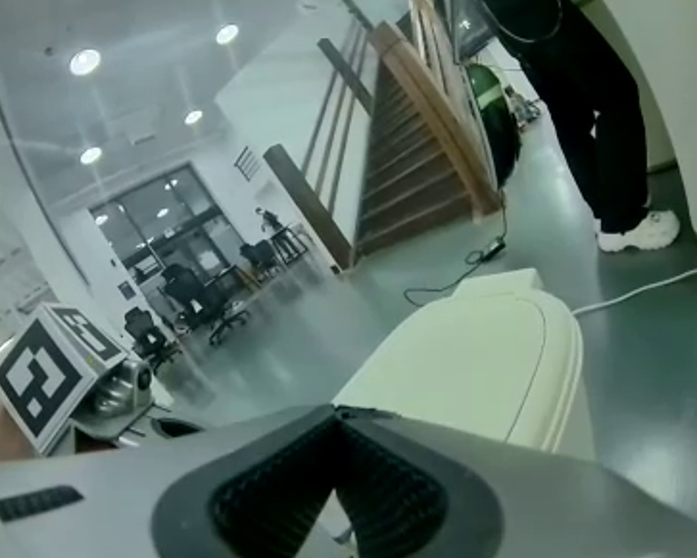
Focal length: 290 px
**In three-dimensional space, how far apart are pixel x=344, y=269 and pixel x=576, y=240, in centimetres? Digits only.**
222.1

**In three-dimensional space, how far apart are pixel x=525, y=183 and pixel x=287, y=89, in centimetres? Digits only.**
278.8

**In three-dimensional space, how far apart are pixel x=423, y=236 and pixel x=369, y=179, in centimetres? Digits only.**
132.6

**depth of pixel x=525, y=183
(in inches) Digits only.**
71.5

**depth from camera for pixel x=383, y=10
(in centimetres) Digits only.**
439.5

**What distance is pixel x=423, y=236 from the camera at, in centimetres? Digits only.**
227.8

